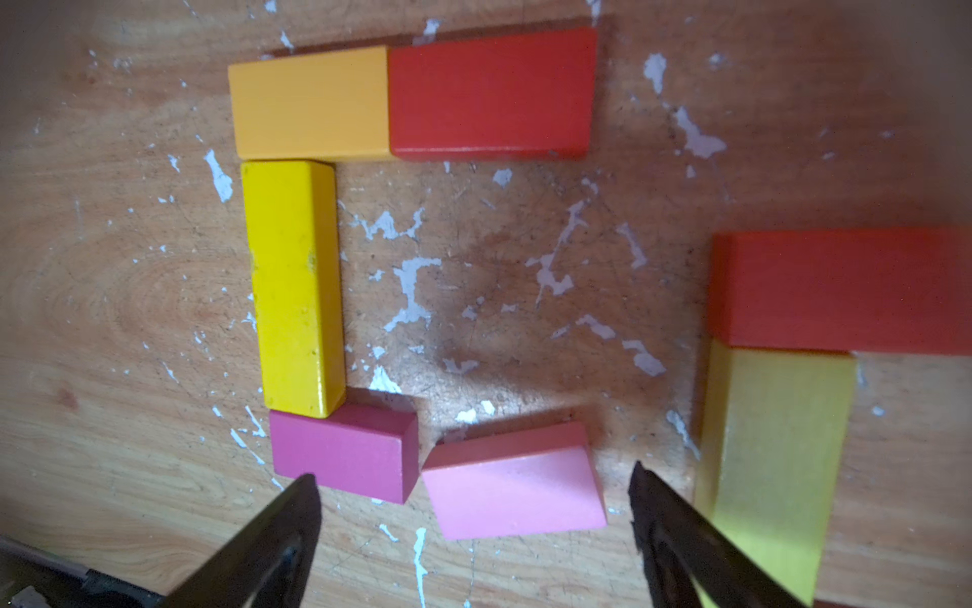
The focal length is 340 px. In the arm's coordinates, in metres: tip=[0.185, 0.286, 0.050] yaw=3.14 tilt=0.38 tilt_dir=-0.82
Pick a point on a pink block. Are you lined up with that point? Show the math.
Pink block: at (512, 489)
Going straight down, the gripper lands at: (504, 420)
Offset right in the image ≈ 0.005 m
Offset up in the image ≈ -0.016 m
Image right, in the arm's axes = (cos(yaw), sin(yaw)) = (cos(3.14), sin(3.14)) = (-1.000, 0.002)
Image up, in the arm's axes = (-sin(yaw), cos(yaw)) = (-0.002, -1.000)
Move = offset right × image right + offset up × image up = 0.005 × (-1.000, 0.002) + (-0.016) × (-0.002, -1.000) = (-0.005, 0.016) m
Goal = tip + move = (0.185, 0.286) + (-0.005, 0.016) = (0.180, 0.302) m
Distance to move = √((-0.005)² + 0.016²) = 0.017 m
Lined up (within 0.02 m)? 0.017 < 0.02, so yes
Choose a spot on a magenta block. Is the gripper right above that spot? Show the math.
Magenta block: at (341, 453)
Going straight down, the gripper lands at: (504, 420)
Offset right in the image ≈ -0.062 m
Offset up in the image ≈ -0.013 m
Image right, in the arm's axes = (cos(yaw), sin(yaw)) = (cos(3.14), sin(3.14)) = (-1.000, 0.002)
Image up, in the arm's axes = (-sin(yaw), cos(yaw)) = (-0.002, -1.000)
Move = offset right × image right + offset up × image up = -0.062 × (-1.000, 0.002) + (-0.013) × (-0.002, -1.000) = (0.062, 0.013) m
Goal = tip + move = (0.185, 0.286) + (0.062, 0.013) = (0.247, 0.299) m
Distance to move = √(0.062² + 0.013²) = 0.063 m
Lined up (within 0.02 m)? 0.063 ≥ 0.02, so no
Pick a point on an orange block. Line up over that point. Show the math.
Orange block: at (310, 102)
Going straight down, the gripper lands at: (504, 420)
Offset right in the image ≈ -0.064 m
Offset up in the image ≈ 0.105 m
Image right, in the arm's axes = (cos(yaw), sin(yaw)) = (cos(3.14), sin(3.14)) = (-1.000, 0.002)
Image up, in the arm's axes = (-sin(yaw), cos(yaw)) = (-0.002, -1.000)
Move = offset right × image right + offset up × image up = -0.064 × (-1.000, 0.002) + 0.105 × (-0.002, -1.000) = (0.064, -0.105) m
Goal = tip + move = (0.185, 0.286) + (0.064, -0.105) = (0.249, 0.181) m
Distance to move = √(0.064² + (-0.105)²) = 0.123 m
Lined up before the move (within 0.02 m)? 0.123 ≥ 0.02, so no
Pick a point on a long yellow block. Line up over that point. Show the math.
Long yellow block: at (294, 287)
Going straight down, the gripper lands at: (504, 420)
Offset right in the image ≈ -0.078 m
Offset up in the image ≈ 0.047 m
Image right, in the arm's axes = (cos(yaw), sin(yaw)) = (cos(3.14), sin(3.14)) = (-1.000, 0.002)
Image up, in the arm's axes = (-sin(yaw), cos(yaw)) = (-0.002, -1.000)
Move = offset right × image right + offset up × image up = -0.078 × (-1.000, 0.002) + 0.047 × (-0.002, -1.000) = (0.078, -0.047) m
Goal = tip + move = (0.185, 0.286) + (0.078, -0.047) = (0.263, 0.239) m
Distance to move = √(0.078² + (-0.047)²) = 0.091 m
Lined up before the move (within 0.02 m)? 0.091 ≥ 0.02, so no
